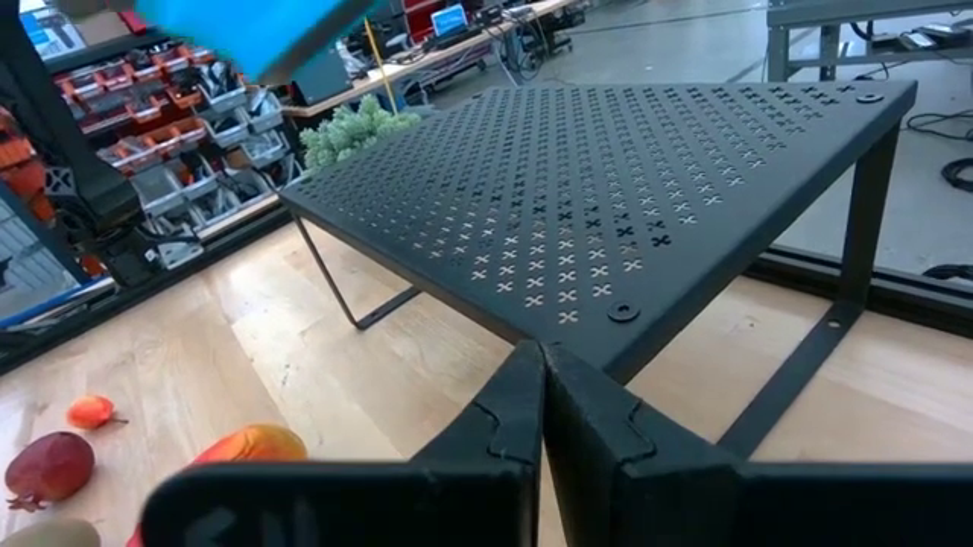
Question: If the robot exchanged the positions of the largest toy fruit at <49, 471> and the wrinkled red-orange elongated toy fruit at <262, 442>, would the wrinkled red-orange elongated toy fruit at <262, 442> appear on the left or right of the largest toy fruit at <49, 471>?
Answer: Left.

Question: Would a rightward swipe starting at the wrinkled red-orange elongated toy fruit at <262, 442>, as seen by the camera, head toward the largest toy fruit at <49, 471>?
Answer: No.

